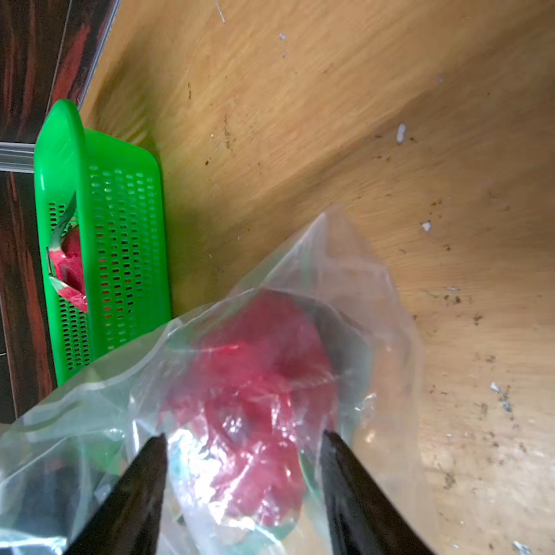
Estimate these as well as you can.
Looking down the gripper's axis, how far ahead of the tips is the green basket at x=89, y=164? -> Roughly 226 mm ahead of the tips.
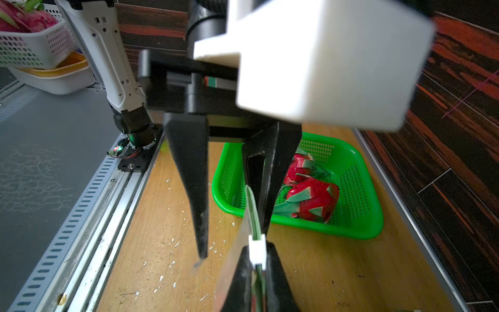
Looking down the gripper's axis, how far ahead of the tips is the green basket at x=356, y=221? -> Roughly 243 mm ahead of the tips.
